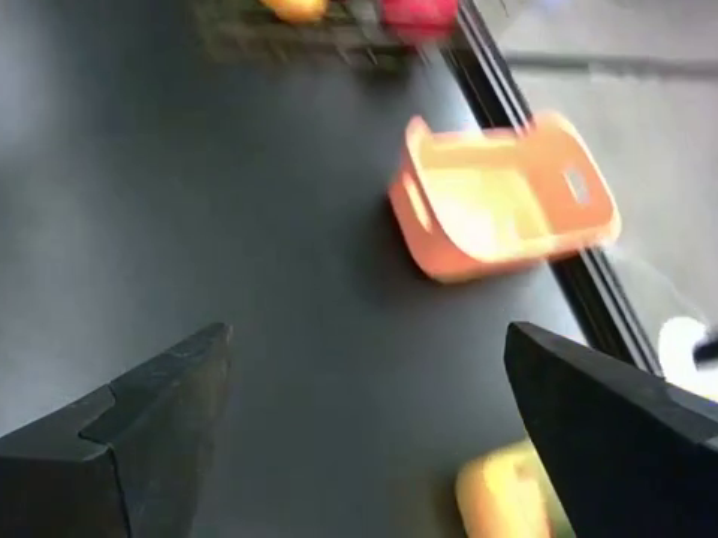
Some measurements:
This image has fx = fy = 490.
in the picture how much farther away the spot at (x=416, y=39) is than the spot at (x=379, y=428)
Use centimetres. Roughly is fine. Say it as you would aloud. Thirteen centimetres
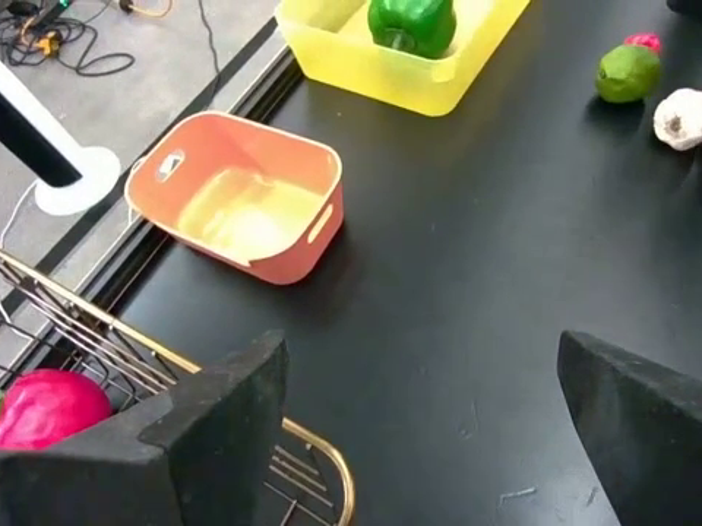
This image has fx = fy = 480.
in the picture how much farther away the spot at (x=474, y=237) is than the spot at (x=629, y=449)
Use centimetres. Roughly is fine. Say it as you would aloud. Twenty-eight centimetres
